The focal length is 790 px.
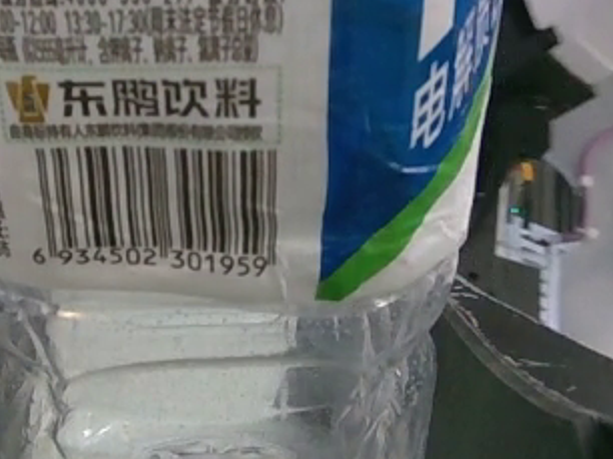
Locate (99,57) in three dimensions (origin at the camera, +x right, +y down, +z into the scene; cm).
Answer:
(-2.0, -1.7, 7.3)

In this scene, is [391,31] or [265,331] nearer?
[391,31]

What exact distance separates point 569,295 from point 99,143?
20.58 inches

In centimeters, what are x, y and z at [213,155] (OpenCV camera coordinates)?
(-1.0, -0.8, 7.9)

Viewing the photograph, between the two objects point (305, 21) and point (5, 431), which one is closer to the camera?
point (305, 21)

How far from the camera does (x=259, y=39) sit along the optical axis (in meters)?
0.073

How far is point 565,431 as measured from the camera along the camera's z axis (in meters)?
0.070

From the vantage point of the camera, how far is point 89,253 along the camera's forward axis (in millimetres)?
83

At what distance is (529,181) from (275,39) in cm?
55.5

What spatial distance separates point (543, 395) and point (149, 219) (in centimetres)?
4.3

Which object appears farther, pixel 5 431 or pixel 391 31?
pixel 5 431

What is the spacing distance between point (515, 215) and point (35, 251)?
1.734ft

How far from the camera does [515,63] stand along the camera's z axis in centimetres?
45.6

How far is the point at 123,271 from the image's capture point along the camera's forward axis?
0.279ft

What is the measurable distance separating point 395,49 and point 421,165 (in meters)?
0.013

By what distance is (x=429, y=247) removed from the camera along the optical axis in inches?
3.52

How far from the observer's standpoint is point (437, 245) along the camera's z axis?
9.0cm

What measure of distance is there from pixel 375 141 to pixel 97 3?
30mm

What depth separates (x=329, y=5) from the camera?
7.2 centimetres

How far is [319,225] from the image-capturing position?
0.274 ft

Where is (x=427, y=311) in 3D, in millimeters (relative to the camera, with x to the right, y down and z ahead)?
(15, 10, 100)
